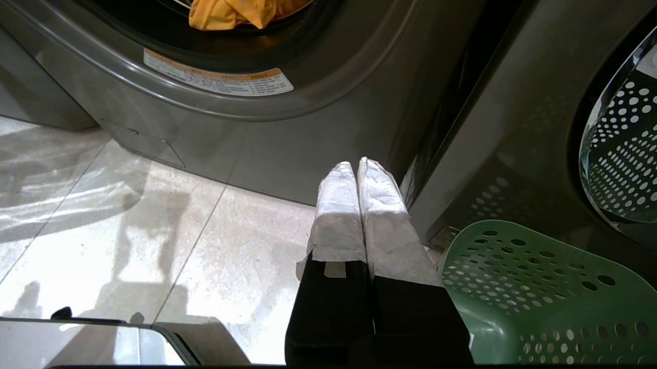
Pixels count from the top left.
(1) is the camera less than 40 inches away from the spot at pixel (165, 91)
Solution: Yep.
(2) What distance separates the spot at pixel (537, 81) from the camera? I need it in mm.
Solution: Depth: 320 millimetres.
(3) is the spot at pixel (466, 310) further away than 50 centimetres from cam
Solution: Yep.
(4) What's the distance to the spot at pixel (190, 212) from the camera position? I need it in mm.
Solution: Looks like 769 millimetres.
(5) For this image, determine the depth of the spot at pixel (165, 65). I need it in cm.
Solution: I'd estimate 51 centimetres.
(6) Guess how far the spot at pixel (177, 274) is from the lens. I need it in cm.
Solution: The depth is 71 centimetres.
